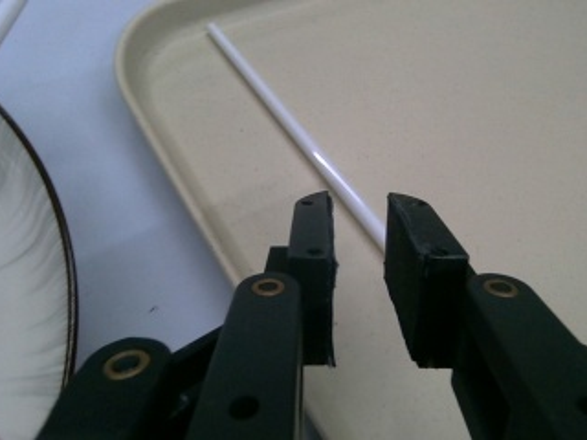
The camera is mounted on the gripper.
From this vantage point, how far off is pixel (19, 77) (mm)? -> The depth of pixel (19, 77) is 138mm.
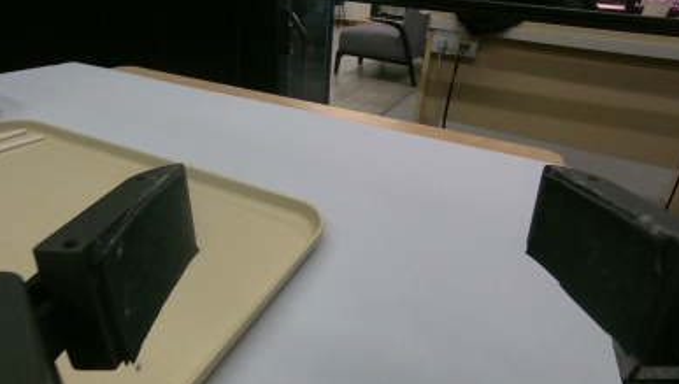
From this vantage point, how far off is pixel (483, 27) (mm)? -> The depth of pixel (483, 27) is 1342mm.
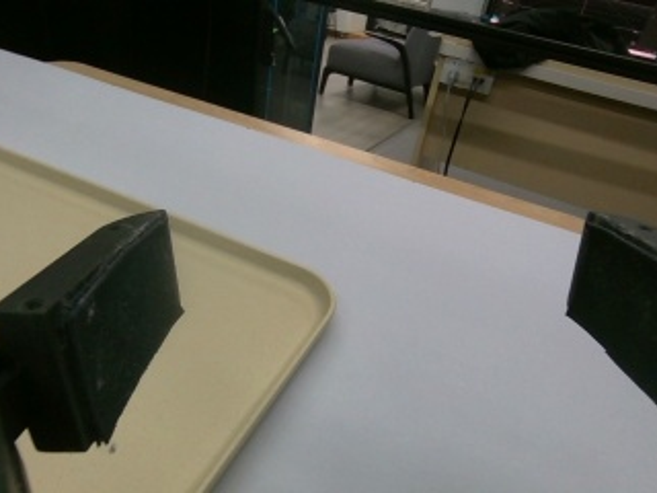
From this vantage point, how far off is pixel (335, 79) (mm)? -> The depth of pixel (335, 79) is 3706mm.
